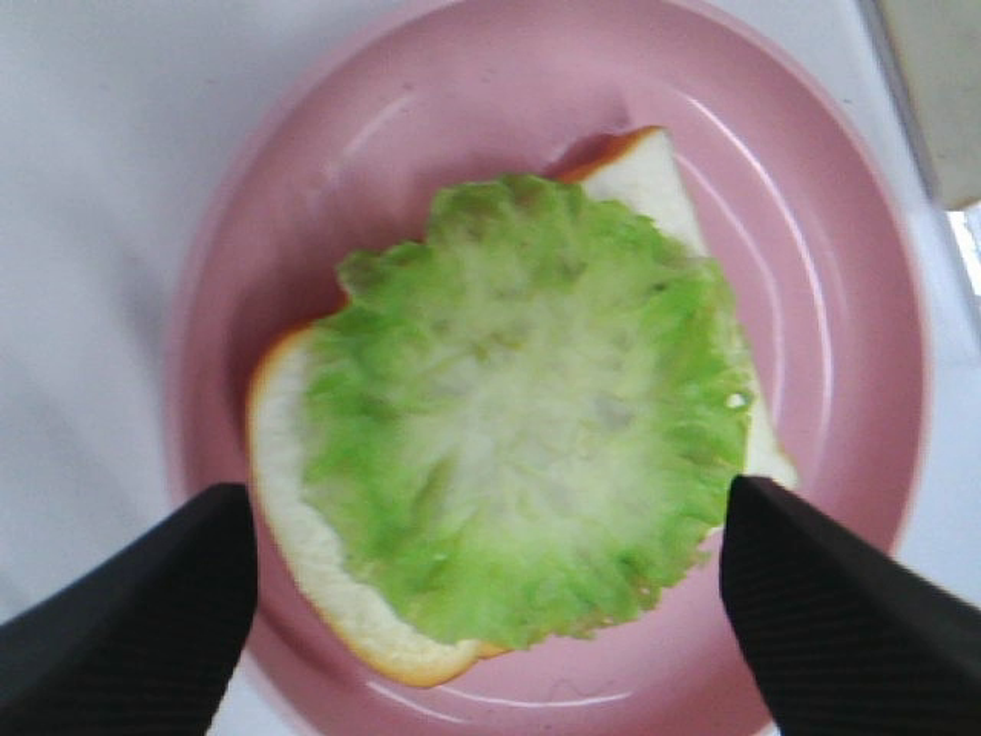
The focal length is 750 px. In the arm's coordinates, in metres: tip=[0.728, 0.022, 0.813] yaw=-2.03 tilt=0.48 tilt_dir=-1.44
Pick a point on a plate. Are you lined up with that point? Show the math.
Plate: at (465, 91)
Going straight down, the gripper lands at: (390, 452)
Error right in the image ~ 0.024 m
Error up in the image ~ 0.084 m
Image right, in the arm's axes = (cos(yaw), sin(yaw)) = (cos(-2.03), sin(-2.03)) = (-0.443, -0.896)
Image up, in the arm's axes = (-sin(yaw), cos(yaw)) = (0.896, -0.443)
Move = error right * image right + error up * image up = 0.024 * (-0.443, -0.896) + 0.084 * (0.896, -0.443) = (0.065, -0.059) m
Goal = tip + move = (0.728, 0.022) + (0.065, -0.059) = (0.793, -0.037) m
Distance to move = sqrt(0.065**2 + (-0.059)**2) = 0.088 m
Lined up (within 0.02 m)? 0.088 >= 0.02, so no
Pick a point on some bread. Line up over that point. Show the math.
Bread: at (635, 172)
Going straight down, the gripper lands at: (390, 452)
Error right in the image ~ 0.062 m
Error up in the image ~ 0.065 m
Image right, in the arm's axes = (cos(yaw), sin(yaw)) = (cos(-2.03), sin(-2.03)) = (-0.443, -0.896)
Image up, in the arm's axes = (-sin(yaw), cos(yaw)) = (0.896, -0.443)
Move = error right * image right + error up * image up = 0.062 * (-0.443, -0.896) + 0.065 * (0.896, -0.443) = (0.031, -0.084) m
Goal = tip + move = (0.728, 0.022) + (0.031, -0.084) = (0.759, -0.062) m
Distance to move = sqrt(0.031**2 + (-0.084)**2) = 0.090 m
Lined up before moving (within 0.02 m)? 0.090 >= 0.02, so no
